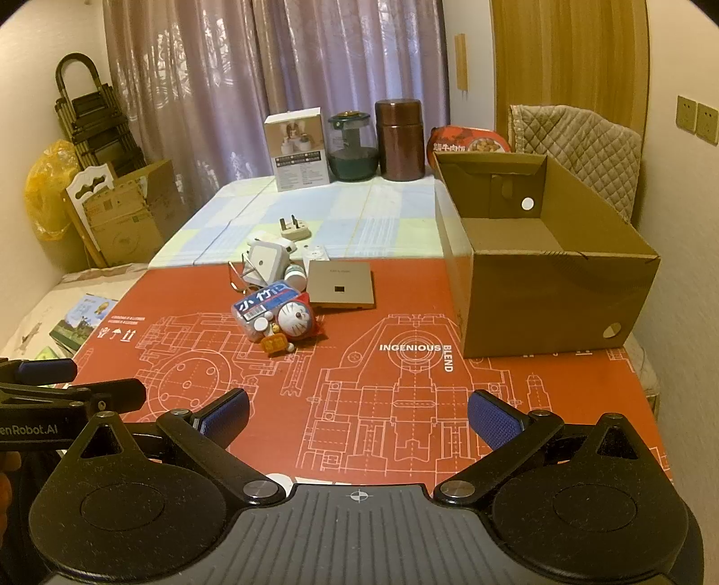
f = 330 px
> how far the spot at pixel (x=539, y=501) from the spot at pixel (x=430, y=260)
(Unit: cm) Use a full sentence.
The distance separating the spot at pixel (x=539, y=501) and the spot at pixel (x=430, y=260) is roughly 47.7 centimeters.
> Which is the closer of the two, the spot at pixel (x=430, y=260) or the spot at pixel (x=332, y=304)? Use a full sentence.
In the comparison between the spot at pixel (x=430, y=260) and the spot at pixel (x=332, y=304), the closer to the camera is the spot at pixel (x=332, y=304).
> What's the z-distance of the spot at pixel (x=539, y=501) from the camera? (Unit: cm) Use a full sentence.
Measured from the camera, the spot at pixel (x=539, y=501) is 4.9 centimeters away.
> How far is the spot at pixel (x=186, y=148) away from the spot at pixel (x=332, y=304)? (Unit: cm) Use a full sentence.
The 3D distance between the spot at pixel (x=186, y=148) and the spot at pixel (x=332, y=304) comes to 181.6 centimeters.
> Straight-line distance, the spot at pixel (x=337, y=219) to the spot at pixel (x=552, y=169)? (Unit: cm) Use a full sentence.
The estimated distance from the spot at pixel (x=552, y=169) to the spot at pixel (x=337, y=219) is 41.7 centimeters.
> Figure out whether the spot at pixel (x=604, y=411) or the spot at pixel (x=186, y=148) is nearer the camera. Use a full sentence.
Comparing the spot at pixel (x=186, y=148) and the spot at pixel (x=604, y=411), the smaller distance from the camera belongs to the spot at pixel (x=604, y=411).
